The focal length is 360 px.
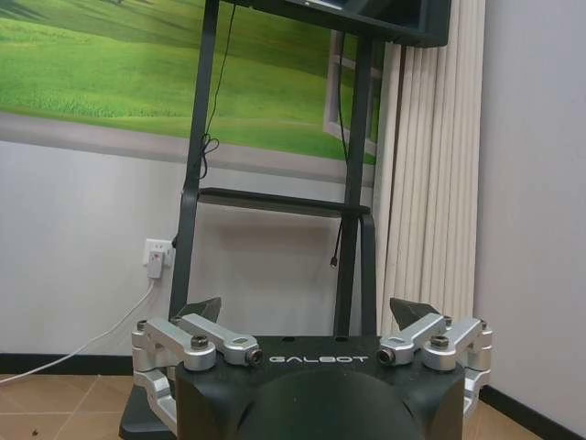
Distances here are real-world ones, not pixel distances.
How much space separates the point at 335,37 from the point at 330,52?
0.062m

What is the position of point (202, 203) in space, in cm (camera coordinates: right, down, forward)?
(-25.9, -5.9, 109.5)

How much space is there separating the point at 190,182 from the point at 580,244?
3.510ft

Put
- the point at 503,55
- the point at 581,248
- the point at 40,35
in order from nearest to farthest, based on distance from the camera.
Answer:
1. the point at 581,248
2. the point at 40,35
3. the point at 503,55

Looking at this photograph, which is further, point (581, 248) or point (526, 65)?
point (526, 65)

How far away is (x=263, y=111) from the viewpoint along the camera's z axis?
123.8cm

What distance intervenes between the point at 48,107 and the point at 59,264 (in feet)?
1.577

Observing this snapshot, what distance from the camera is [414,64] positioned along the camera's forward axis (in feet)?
3.991

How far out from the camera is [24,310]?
1.065 meters

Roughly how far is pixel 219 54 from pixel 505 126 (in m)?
0.994

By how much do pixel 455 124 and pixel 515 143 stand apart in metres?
0.199

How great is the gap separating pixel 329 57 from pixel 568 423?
1.316 meters

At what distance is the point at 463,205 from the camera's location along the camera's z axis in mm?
1234

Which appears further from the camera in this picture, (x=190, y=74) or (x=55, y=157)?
(x=190, y=74)

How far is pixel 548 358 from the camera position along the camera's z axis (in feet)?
3.240

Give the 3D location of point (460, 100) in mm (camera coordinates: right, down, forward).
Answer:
(603, -427, 1245)

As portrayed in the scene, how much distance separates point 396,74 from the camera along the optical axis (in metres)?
1.213

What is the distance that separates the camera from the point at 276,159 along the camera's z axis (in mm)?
1245

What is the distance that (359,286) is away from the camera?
1.216 meters

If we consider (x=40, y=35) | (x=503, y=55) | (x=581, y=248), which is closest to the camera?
(x=581, y=248)

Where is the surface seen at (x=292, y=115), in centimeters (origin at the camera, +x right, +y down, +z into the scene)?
(1.7, -37.7, 126.1)

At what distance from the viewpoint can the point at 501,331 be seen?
3.750ft

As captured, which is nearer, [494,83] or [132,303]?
[132,303]
